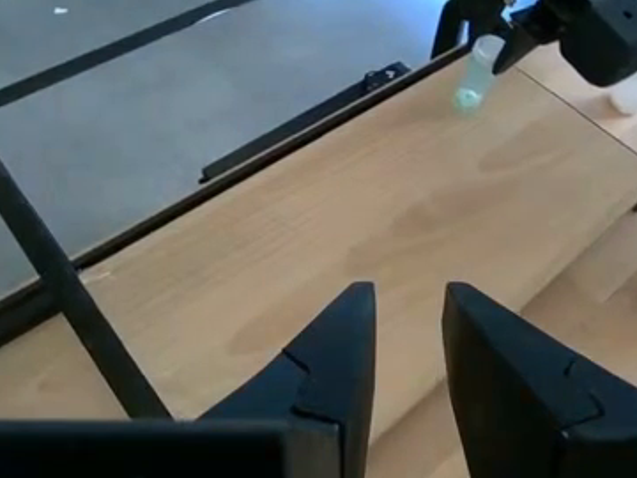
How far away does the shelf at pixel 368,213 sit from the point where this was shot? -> roughly 410 mm
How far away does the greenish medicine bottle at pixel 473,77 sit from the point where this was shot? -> roughly 436 mm
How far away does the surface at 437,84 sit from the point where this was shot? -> roughly 486 mm
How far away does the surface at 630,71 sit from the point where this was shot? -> roughly 312 mm
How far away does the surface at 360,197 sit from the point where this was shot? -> roughly 417 mm
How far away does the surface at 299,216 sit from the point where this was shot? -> roughly 407 mm
